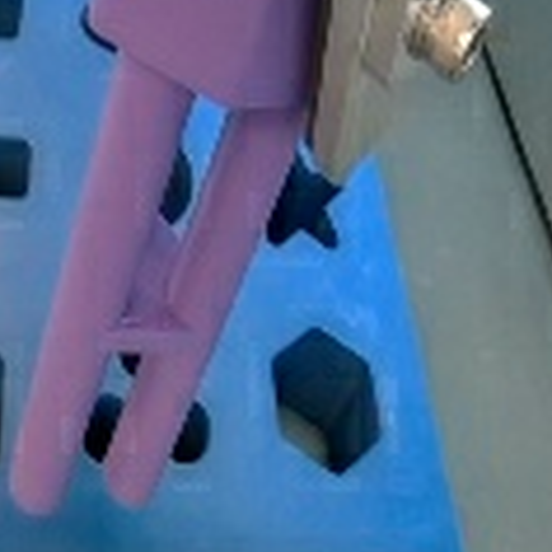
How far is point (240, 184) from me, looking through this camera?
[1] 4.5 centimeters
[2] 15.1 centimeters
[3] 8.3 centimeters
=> 2
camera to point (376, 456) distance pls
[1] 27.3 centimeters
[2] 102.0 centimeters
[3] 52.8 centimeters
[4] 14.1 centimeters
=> 1
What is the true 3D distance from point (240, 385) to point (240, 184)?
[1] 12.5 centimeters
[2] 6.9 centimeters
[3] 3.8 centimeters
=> 1
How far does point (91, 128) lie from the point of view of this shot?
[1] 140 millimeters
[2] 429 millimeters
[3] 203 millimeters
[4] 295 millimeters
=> 4
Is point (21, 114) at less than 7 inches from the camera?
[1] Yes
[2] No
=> 2
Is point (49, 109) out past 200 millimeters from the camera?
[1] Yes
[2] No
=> 1
